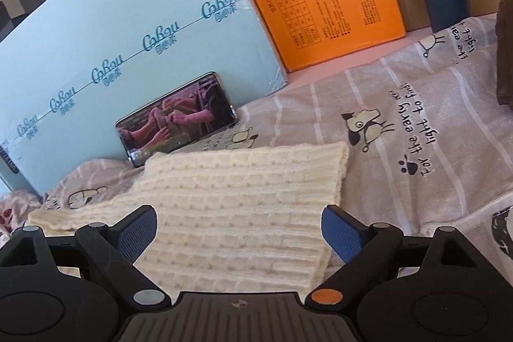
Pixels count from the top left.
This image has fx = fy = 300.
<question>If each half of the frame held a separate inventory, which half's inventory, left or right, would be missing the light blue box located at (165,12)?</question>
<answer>Right.</answer>
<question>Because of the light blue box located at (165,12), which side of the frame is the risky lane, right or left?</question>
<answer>Left.</answer>
